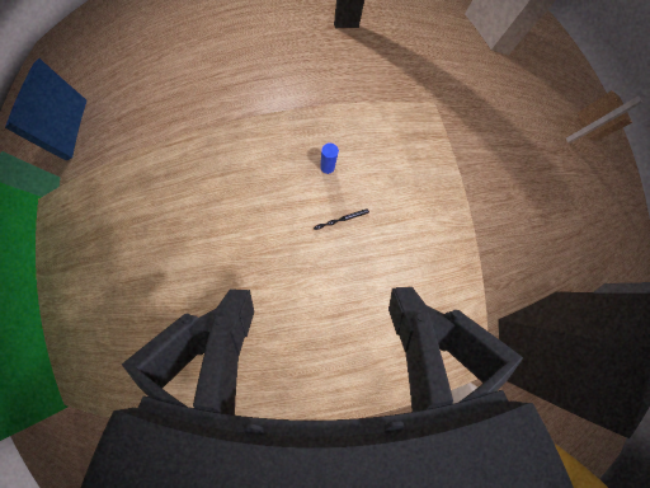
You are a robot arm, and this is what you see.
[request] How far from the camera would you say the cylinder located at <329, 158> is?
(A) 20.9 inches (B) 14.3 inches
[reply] B
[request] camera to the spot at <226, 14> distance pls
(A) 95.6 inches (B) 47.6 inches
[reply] B
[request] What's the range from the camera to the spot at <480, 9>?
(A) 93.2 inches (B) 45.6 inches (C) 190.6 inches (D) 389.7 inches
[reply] B
